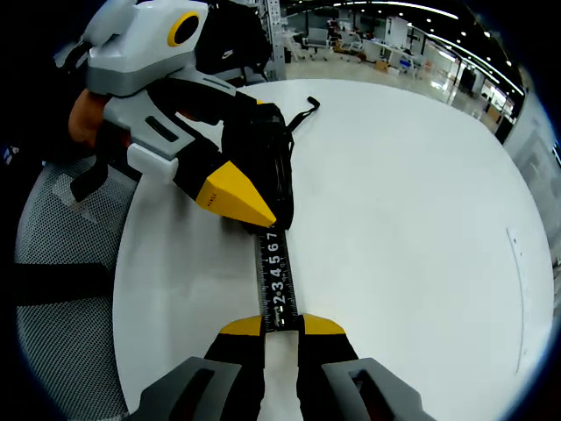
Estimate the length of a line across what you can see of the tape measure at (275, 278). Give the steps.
Real span ≈ 2.3 cm
Endpoints: (257, 281), (292, 277)
Span in pixels = √((292 - 257)² + (281 - 277)²) = 35 px
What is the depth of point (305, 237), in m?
0.16
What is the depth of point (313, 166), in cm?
19.2
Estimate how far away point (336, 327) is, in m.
0.08
